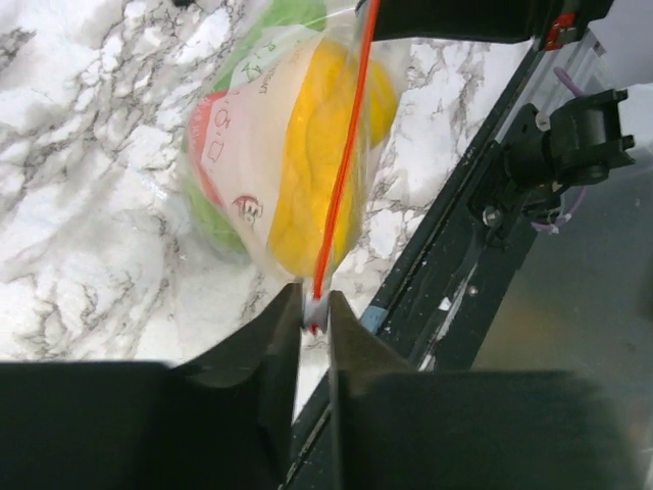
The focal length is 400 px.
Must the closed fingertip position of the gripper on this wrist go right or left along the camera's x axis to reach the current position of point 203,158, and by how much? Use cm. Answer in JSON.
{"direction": "left", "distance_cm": 5.7}

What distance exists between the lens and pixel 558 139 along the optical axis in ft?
1.414

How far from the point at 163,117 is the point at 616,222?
65.5 centimetres

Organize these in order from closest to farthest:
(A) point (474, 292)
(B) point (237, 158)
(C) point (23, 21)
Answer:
(B) point (237, 158) → (C) point (23, 21) → (A) point (474, 292)

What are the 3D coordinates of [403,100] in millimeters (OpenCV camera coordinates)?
(87, -175, 466)

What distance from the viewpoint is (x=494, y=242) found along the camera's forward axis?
1.635 ft

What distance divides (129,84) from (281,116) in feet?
0.774

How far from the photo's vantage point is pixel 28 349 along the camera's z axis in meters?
0.293

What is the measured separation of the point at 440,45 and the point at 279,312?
1.639ft

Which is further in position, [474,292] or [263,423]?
[474,292]

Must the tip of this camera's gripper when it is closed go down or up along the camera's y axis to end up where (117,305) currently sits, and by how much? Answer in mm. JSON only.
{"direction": "down", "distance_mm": 26}

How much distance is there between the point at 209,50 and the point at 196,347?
274mm

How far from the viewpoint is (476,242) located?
1.608ft

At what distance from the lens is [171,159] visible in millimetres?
350

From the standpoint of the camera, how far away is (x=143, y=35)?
0.350 metres

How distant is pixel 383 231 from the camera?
43.6cm

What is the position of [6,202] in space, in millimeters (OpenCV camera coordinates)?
(-242, -35, 296)

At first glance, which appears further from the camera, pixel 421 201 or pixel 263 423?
pixel 421 201

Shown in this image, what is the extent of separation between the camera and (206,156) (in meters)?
0.200

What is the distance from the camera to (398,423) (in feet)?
0.102

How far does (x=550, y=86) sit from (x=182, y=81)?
0.520 metres

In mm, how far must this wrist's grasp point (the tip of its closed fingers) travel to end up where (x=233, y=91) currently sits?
121

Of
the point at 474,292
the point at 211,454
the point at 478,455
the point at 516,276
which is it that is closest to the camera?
the point at 478,455

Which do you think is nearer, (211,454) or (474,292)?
(211,454)

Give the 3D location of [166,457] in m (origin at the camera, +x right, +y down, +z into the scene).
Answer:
(-0.016, 0.020, 0.038)

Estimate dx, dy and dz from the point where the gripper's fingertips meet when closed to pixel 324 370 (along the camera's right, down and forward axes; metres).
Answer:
(0.002, 0.099, 0.242)

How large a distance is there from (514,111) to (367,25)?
17.72 inches
